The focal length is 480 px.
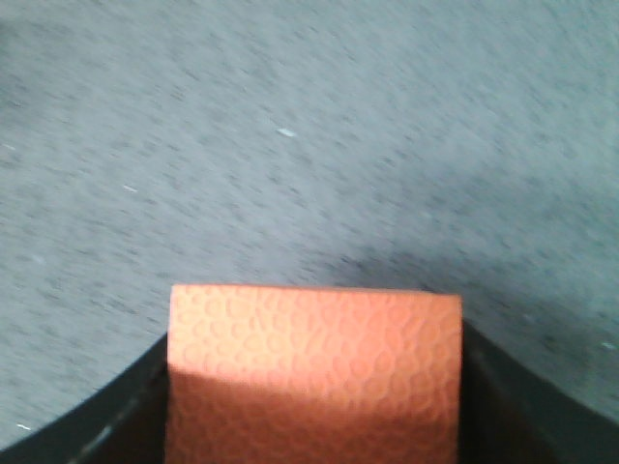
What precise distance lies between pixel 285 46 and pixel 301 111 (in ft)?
0.136

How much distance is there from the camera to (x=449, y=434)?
0.067m

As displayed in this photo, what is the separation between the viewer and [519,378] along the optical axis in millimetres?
83

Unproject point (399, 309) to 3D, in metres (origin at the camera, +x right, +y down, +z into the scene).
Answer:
(0.019, 0.018, 0.097)

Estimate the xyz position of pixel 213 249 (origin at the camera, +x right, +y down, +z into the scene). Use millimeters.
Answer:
(-48, 15, 244)

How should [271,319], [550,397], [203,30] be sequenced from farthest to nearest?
[203,30] → [271,319] → [550,397]

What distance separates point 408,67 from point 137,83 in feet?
0.503

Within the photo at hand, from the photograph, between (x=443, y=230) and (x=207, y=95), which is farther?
(x=207, y=95)

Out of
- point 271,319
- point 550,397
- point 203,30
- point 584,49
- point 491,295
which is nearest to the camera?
point 550,397

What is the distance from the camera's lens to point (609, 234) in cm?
21.9

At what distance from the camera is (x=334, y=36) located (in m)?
0.267

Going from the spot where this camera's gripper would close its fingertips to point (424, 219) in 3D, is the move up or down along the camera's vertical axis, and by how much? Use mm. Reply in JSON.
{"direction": "up", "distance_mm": 32}

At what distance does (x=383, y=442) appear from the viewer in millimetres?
82

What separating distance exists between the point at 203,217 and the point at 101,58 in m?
0.122

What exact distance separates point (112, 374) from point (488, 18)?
0.266m

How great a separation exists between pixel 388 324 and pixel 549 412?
0.105 feet

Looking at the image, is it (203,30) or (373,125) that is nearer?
(373,125)

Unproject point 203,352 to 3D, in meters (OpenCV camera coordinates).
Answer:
(-0.021, 0.027, 0.097)

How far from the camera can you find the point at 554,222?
0.734ft

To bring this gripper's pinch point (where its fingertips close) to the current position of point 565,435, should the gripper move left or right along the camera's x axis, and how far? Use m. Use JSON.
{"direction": "right", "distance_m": 0.033}

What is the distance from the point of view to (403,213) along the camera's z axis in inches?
9.25

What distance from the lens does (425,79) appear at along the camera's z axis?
25.2cm

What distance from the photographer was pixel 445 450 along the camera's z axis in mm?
62

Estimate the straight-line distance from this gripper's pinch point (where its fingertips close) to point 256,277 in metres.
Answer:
0.124

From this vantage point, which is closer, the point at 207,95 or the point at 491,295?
the point at 491,295

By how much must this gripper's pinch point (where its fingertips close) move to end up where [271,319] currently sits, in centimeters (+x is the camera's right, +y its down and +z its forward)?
(-1.0, -1.2, -1.8)

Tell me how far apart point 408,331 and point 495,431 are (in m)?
0.023
